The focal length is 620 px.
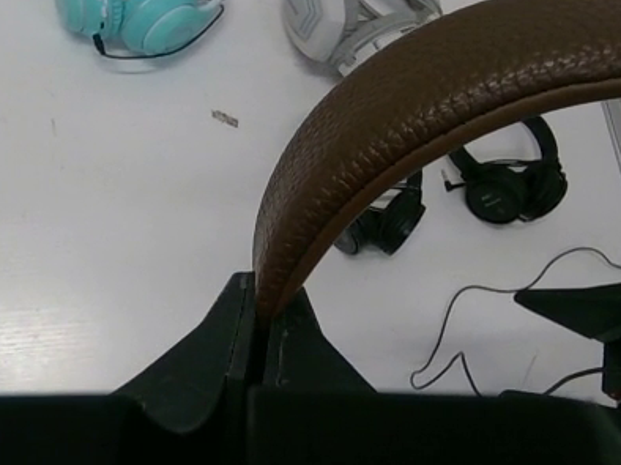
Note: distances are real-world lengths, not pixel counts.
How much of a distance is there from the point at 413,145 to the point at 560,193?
686mm

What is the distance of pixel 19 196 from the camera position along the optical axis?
56.9 centimetres

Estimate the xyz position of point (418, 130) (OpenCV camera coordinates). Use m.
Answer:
(0.017, -0.016, 0.097)

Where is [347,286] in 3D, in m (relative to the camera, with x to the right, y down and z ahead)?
(0.039, 0.057, 0.668)

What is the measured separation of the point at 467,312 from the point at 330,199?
642 mm

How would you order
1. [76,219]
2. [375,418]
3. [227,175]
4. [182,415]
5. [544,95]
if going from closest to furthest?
[375,418] < [182,415] < [544,95] < [76,219] < [227,175]

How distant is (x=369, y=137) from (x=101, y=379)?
0.519 metres

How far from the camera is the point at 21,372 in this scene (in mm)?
534

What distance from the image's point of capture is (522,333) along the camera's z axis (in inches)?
28.97

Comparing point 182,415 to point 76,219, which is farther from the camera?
point 76,219

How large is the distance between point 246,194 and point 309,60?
18.8 cm

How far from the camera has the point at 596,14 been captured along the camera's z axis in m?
0.095

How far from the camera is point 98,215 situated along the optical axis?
0.591 metres

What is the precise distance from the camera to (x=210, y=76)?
670mm

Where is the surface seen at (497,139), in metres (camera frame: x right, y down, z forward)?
(0.237, -0.118, 0.789)

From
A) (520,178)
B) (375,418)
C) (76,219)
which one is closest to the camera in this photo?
(375,418)

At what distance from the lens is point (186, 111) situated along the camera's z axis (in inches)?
25.59

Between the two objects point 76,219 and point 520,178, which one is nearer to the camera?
point 76,219

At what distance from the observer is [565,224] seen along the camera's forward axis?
80.1cm

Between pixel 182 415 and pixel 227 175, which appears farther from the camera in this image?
pixel 227 175

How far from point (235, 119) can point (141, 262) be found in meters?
0.188

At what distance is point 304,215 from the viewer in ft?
0.350
